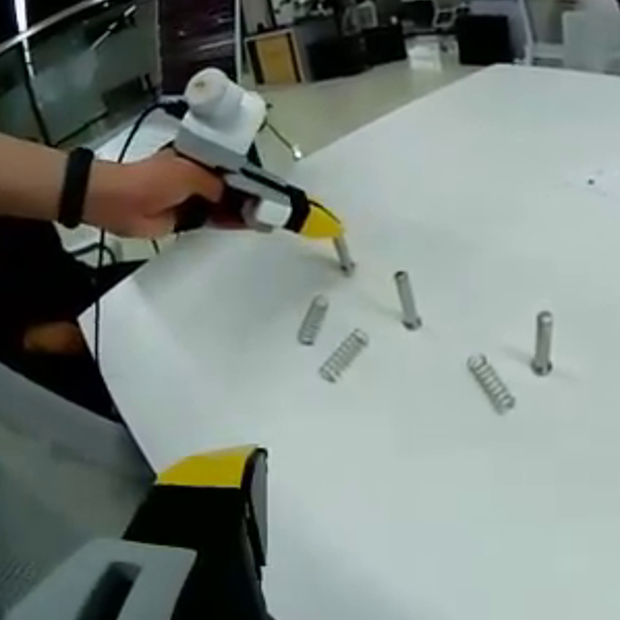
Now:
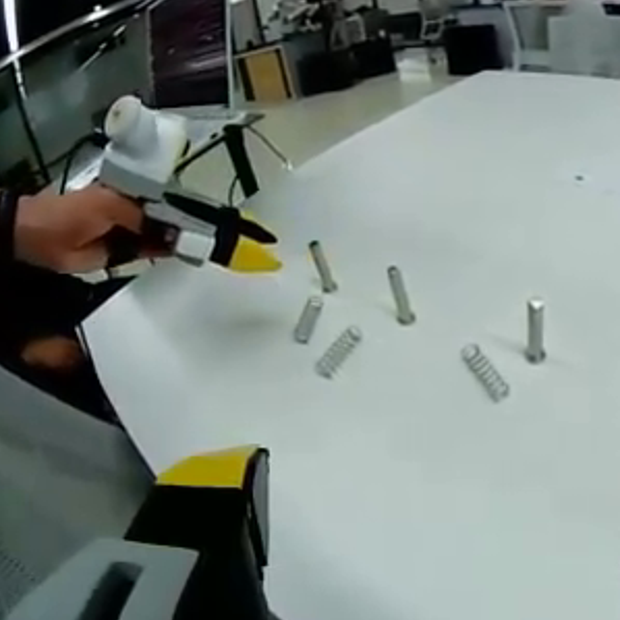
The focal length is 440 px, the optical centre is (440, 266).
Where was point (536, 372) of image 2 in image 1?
[541, 383]
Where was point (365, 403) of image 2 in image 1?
[370, 408]
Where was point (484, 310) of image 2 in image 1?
[491, 316]
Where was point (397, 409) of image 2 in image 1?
[401, 416]
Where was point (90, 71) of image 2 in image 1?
[99, 51]
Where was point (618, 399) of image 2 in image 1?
out of view
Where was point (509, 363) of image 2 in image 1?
[515, 374]
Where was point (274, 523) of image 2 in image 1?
[273, 524]
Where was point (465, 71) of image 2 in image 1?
[477, 62]
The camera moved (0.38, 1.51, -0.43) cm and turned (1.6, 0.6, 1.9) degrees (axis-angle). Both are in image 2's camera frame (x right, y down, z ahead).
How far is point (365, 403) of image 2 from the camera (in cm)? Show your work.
Match in image 1: (370, 408)
Lens distortion: too large to triangulate
Depth by eye: about 32.9 cm
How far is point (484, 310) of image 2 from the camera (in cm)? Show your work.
Match in image 1: (491, 316)
Lens distortion: small
Corrected for the turn = (491, 316) rotated by (-1.6, -0.6, -1.9) degrees = (488, 327)
Shift in y = 327 - 310 = 17 px
Pixels from centre = 327 - 266 = 61 px
Depth = (focal length * move down - pixels from centre * move ahead) / shift = (440 * 1.51 - 61 * (-0.43)) / 17 = (664.4 - (-26.23)) / 17 = 690.63 / 17 = 40.6 cm
